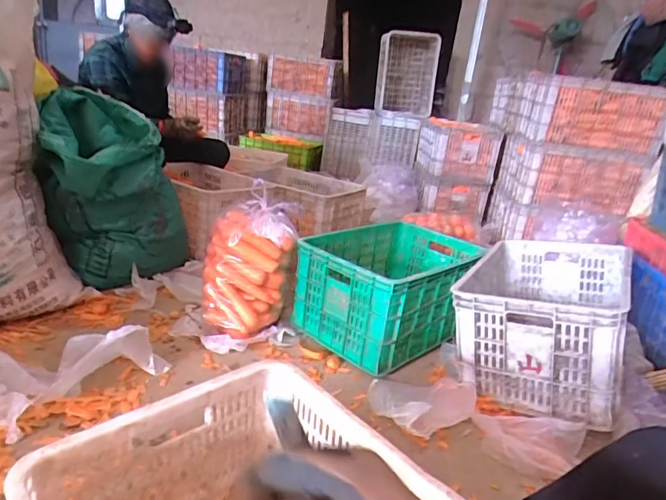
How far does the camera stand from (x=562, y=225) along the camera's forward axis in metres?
1.509

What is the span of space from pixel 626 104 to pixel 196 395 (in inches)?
74.10

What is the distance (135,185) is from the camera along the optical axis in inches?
52.81

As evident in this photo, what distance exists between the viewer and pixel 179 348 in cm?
119.2

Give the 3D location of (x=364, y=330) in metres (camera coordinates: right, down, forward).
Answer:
(0.078, 0.195, 1.148)

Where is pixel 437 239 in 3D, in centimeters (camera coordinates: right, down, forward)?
(33.8, -3.5, 152.5)

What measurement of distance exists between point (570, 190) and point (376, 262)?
0.925 meters

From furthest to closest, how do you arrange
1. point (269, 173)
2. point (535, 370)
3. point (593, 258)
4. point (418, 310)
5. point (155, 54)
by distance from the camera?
1. point (269, 173)
2. point (155, 54)
3. point (593, 258)
4. point (418, 310)
5. point (535, 370)

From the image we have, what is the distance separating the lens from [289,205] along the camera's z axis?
1290 millimetres

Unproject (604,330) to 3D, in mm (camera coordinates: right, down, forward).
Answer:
(527, 155, 913)

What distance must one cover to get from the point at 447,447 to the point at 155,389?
628 millimetres

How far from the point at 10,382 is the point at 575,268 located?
142.0cm

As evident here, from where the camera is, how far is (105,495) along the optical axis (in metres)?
0.570

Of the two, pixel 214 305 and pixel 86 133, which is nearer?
pixel 214 305

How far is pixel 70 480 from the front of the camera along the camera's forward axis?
53.4 cm

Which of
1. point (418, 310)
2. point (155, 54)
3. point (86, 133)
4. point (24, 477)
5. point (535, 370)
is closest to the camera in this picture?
point (24, 477)

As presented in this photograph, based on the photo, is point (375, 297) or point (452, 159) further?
point (452, 159)

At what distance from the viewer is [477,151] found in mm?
2252

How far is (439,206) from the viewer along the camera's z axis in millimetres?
2419

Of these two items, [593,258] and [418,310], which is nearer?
[418,310]

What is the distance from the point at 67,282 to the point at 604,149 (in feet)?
6.352

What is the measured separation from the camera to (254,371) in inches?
26.78

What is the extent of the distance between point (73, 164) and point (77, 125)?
409 mm
